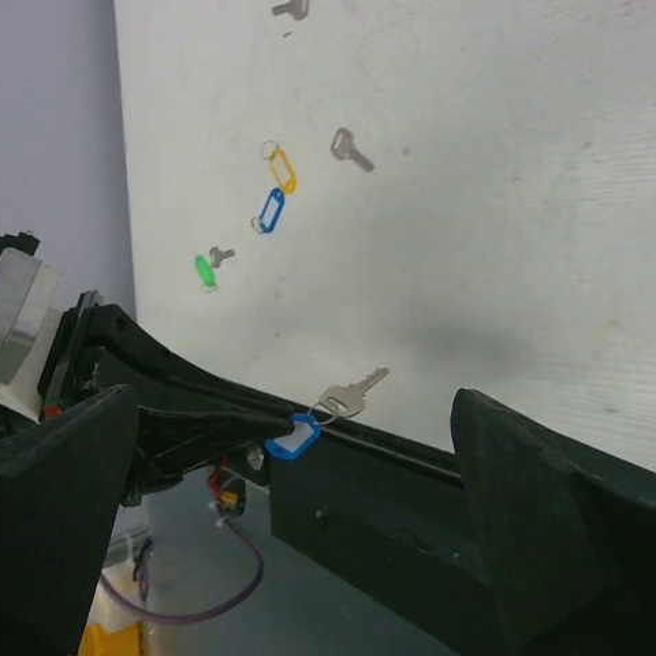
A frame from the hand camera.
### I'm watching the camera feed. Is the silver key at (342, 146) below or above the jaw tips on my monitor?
above

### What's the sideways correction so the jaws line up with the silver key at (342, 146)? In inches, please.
right: 1.3 inches

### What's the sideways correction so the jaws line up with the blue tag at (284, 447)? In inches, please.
left: 0.3 inches

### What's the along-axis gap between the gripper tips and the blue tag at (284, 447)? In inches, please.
around 2.6 inches

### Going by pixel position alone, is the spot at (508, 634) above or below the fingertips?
below

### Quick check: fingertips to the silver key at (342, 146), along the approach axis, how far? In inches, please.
around 12.5 inches

